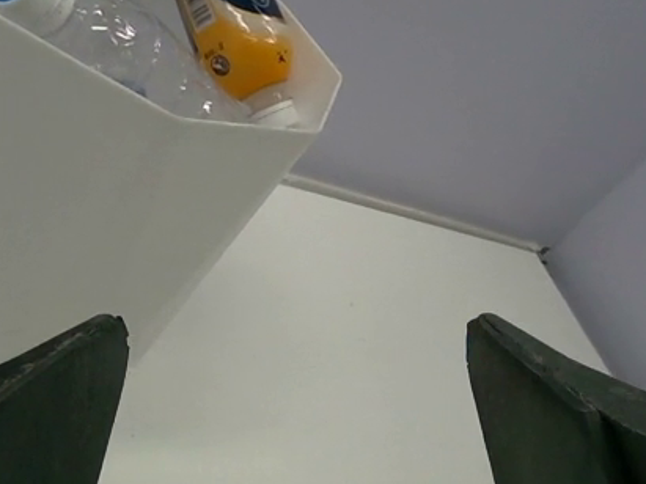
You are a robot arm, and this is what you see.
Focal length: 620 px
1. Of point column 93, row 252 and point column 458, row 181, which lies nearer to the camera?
point column 93, row 252
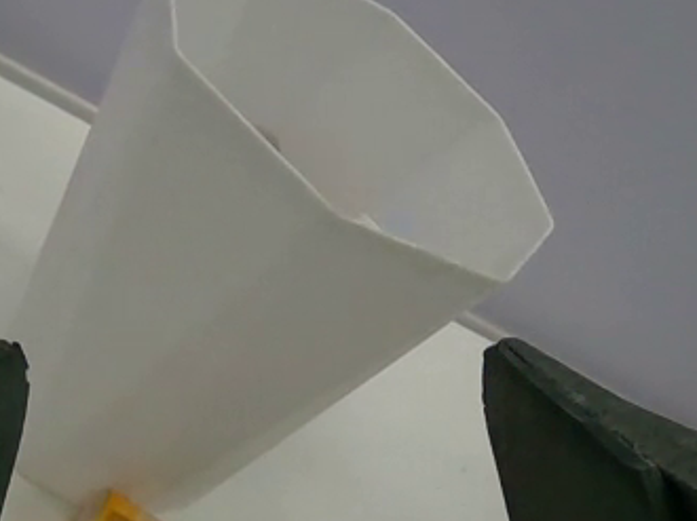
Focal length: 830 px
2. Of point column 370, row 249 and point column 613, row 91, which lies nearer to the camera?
point column 370, row 249
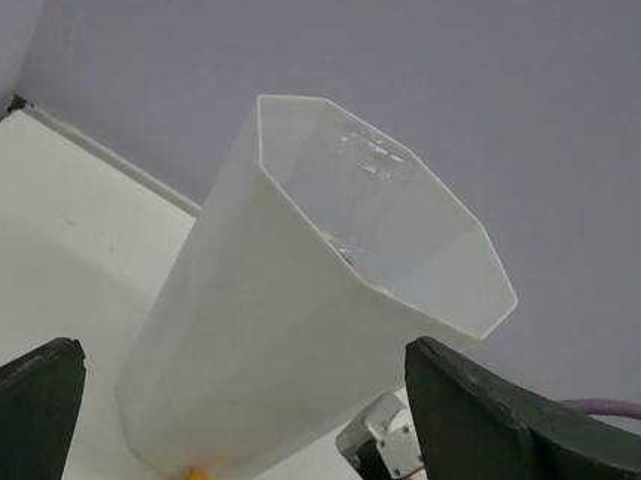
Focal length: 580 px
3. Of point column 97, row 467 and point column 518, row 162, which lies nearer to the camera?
point column 97, row 467
